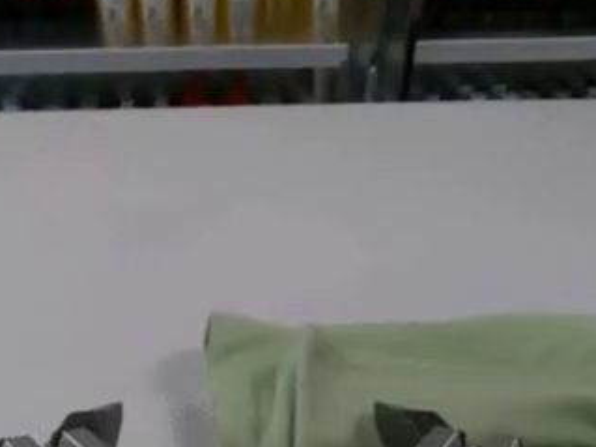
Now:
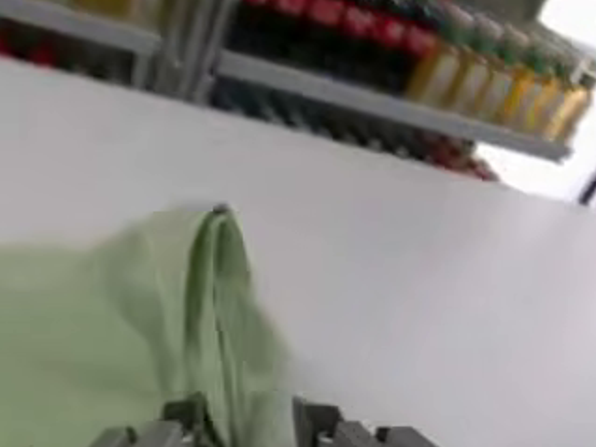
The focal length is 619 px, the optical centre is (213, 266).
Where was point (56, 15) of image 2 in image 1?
[241, 55]
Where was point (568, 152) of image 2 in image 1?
out of view
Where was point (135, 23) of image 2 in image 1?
[317, 40]
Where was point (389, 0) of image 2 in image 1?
out of view
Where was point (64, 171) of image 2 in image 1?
[360, 198]
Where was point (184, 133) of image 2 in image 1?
[443, 133]
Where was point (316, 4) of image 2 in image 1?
out of view
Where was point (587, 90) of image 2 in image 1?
out of view
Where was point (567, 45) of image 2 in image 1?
out of view
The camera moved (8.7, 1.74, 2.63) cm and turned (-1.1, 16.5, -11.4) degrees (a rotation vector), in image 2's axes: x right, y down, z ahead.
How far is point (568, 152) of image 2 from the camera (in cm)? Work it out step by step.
Same point in image 1: out of view, so can't triangulate
Depth ≈ 141.2 cm
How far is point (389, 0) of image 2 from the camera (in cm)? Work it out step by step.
Same point in image 1: out of view, so can't triangulate
Depth ≈ 116.6 cm
